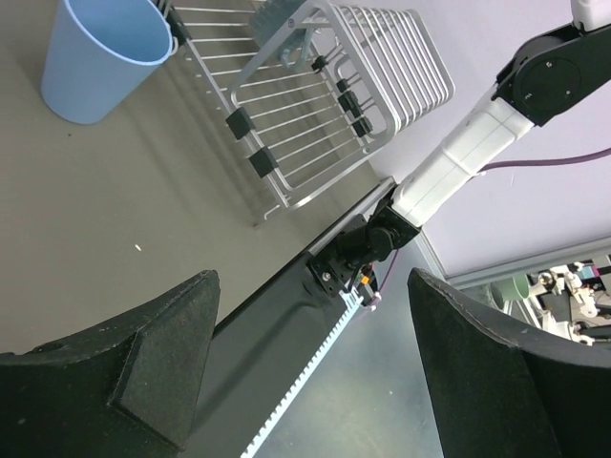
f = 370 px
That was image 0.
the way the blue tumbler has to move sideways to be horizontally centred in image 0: right.
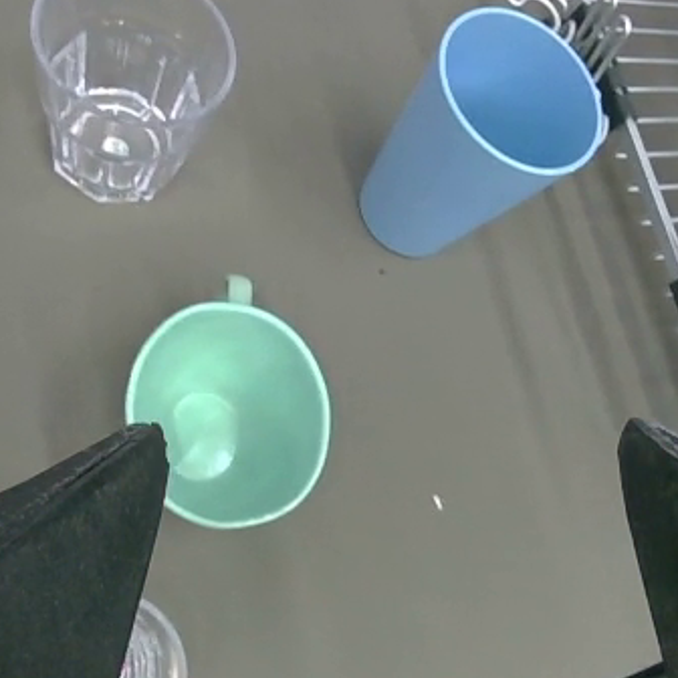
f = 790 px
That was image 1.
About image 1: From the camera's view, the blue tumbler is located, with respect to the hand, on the right.
